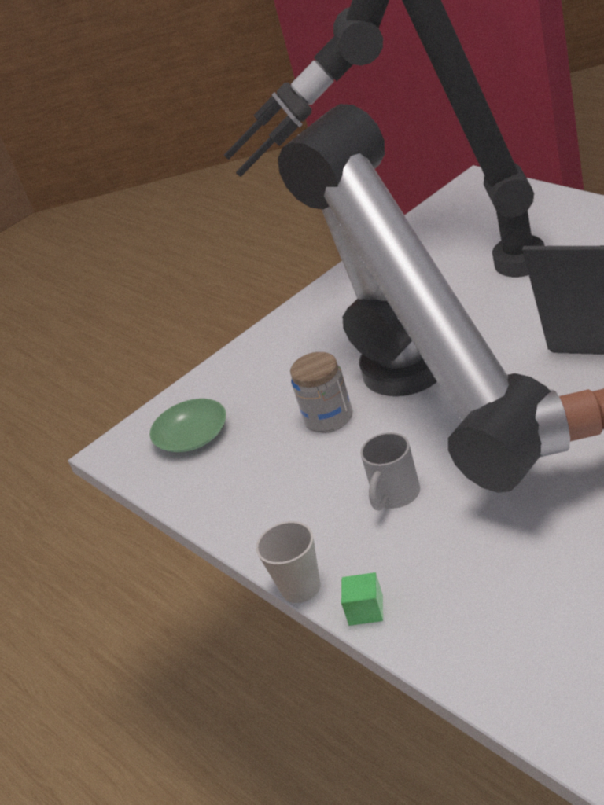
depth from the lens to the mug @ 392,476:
1.58 m
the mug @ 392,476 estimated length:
0.10 m
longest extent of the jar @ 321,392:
0.12 m
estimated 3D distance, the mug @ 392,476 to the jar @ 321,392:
0.21 m
